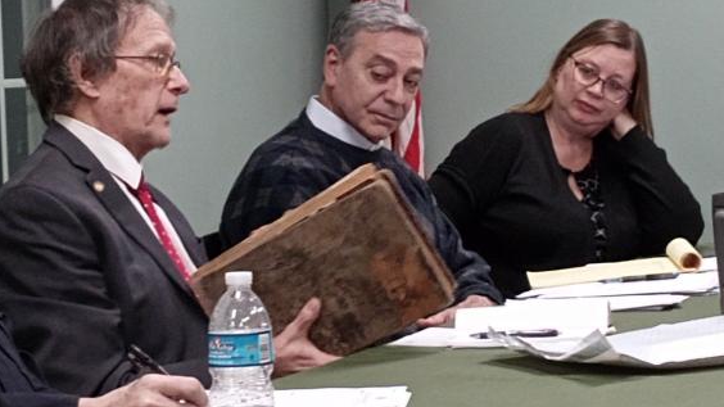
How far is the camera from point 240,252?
2.53 meters

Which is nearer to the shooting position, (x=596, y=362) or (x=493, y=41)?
(x=596, y=362)

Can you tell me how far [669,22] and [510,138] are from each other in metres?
1.34

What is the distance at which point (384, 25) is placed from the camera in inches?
138

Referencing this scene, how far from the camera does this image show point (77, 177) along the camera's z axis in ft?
8.68

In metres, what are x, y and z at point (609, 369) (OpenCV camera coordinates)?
(0.34, 0.23, 2.29)

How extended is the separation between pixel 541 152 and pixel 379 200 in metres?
1.69

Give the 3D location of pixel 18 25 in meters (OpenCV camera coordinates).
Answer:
(-0.87, -0.45, 4.18)

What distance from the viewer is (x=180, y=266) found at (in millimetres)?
2747

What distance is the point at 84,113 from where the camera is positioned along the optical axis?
2805 millimetres

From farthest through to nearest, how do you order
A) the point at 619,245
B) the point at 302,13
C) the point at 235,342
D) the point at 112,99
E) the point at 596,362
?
the point at 302,13, the point at 619,245, the point at 112,99, the point at 596,362, the point at 235,342

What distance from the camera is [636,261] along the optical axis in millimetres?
3684

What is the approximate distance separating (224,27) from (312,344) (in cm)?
246

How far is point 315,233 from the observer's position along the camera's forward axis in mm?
2502

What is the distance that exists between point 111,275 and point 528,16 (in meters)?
3.11

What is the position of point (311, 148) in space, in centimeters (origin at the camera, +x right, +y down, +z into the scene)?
(-10, -11, 332)

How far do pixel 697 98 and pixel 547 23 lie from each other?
0.54 metres

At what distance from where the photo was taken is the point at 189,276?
2.72m

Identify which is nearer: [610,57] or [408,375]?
[408,375]

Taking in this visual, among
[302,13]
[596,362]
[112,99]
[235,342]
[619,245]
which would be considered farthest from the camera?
[302,13]

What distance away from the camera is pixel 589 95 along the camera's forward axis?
4168 millimetres

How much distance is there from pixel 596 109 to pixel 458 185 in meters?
0.39

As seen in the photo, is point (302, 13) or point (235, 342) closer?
point (235, 342)
